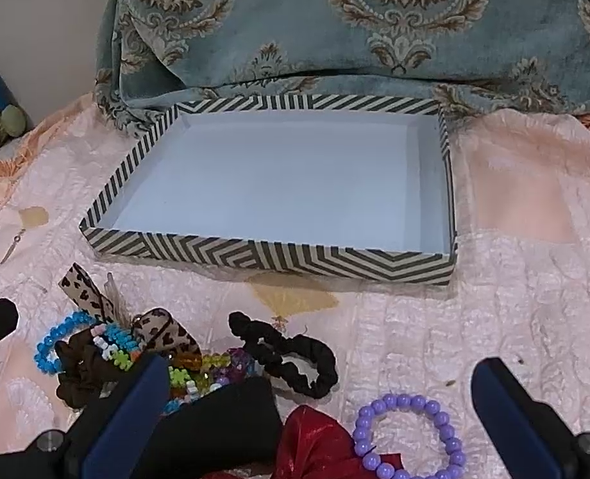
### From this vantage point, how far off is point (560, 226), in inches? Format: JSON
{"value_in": 11.5}

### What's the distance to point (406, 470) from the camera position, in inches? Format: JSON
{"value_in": 7.3}

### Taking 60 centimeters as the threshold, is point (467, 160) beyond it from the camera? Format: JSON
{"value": false}

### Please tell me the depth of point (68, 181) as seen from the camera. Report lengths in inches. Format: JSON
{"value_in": 18.2}

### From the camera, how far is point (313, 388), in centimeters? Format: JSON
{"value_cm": 22.4}

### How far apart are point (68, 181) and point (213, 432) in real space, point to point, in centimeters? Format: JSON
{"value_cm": 41.6}

